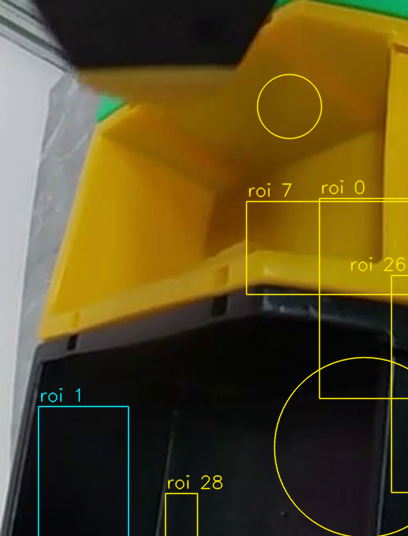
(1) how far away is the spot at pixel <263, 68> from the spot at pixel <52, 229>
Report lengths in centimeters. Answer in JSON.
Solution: {"answer_cm": 30.7}
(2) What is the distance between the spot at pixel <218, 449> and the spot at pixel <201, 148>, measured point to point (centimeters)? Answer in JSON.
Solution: {"answer_cm": 14.7}
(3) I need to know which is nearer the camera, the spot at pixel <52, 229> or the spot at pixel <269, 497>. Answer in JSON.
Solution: {"answer": "spot at pixel <269, 497>"}
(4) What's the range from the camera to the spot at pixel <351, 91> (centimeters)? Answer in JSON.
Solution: {"answer_cm": 28.0}
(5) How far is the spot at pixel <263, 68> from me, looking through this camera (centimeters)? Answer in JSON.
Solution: {"answer_cm": 27.7}
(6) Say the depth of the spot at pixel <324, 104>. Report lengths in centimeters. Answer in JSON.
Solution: {"answer_cm": 29.1}
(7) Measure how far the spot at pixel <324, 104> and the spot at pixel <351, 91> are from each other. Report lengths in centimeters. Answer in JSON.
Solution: {"answer_cm": 1.6}
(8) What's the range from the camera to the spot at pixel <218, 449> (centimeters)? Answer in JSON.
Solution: {"answer_cm": 29.8}
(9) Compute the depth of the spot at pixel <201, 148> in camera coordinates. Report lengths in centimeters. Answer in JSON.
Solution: {"answer_cm": 33.8}
